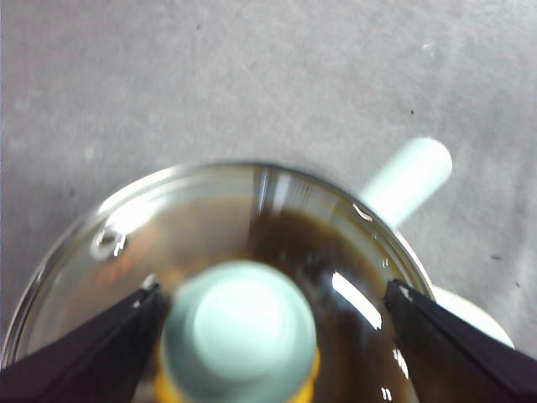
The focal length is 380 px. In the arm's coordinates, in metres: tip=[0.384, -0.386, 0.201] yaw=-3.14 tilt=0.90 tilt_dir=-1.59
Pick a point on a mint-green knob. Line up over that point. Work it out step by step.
Mint-green knob: at (239, 332)
Spot straight below the gripper: (278, 293)
Offset right in the picture ≈ -0.012 m
Offset up in the picture ≈ -0.013 m
Picture right, in the arm's axes = (cos(yaw), sin(yaw)) = (cos(-3.14), sin(-3.14)) = (-1.000, -0.002)
Picture up, in the arm's axes = (-sin(yaw), cos(yaw)) = (0.002, -1.000)
Move = offset right × picture right + offset up × picture up = -0.012 × (-1.000, -0.002) + (-0.013) × (0.002, -1.000) = (0.012, 0.013) m
Target = tip + move = (0.384, -0.386) + (0.012, 0.013) = (0.396, -0.373) m
Length of the move = √(0.012² + 0.013²) = 0.018 m
Lined up to begin with (within 0.02 m)? 0.018 < 0.02, so yes
